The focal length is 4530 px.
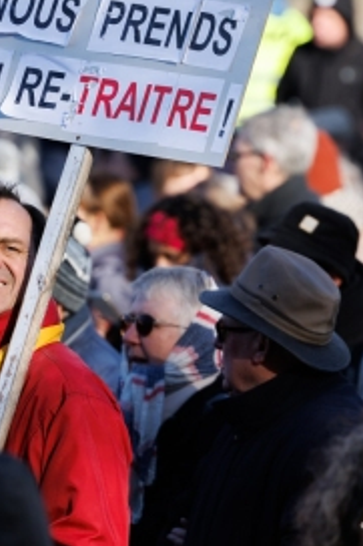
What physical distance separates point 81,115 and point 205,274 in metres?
2.24

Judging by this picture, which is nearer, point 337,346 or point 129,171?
point 337,346

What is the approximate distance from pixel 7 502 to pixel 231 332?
3920mm

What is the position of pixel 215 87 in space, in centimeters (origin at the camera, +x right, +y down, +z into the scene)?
(8, -44, 1077)

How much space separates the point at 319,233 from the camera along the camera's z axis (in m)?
13.6

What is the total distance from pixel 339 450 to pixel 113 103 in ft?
8.88

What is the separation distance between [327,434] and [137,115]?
3.88 feet

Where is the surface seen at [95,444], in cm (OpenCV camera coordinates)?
(-19, 38, 1011)

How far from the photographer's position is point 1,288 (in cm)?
1070

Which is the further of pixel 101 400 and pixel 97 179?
pixel 97 179

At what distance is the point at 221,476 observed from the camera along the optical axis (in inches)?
414

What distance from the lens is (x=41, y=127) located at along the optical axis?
11.0 meters

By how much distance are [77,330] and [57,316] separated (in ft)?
9.65

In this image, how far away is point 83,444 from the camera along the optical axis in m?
10.1

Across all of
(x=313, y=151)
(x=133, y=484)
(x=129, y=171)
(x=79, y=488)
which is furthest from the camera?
(x=129, y=171)

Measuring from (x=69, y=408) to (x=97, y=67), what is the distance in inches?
45.6

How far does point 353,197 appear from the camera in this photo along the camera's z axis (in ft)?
55.9

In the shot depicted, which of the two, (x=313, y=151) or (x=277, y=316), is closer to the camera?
(x=277, y=316)

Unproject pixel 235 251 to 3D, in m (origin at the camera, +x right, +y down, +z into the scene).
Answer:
(0.18, -0.07, 15.17)

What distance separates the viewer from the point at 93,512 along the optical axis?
32.8 feet

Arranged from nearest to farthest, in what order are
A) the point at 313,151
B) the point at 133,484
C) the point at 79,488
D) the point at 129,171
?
the point at 79,488, the point at 133,484, the point at 313,151, the point at 129,171

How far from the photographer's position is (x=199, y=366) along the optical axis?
12.7 m

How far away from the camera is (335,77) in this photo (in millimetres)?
26257
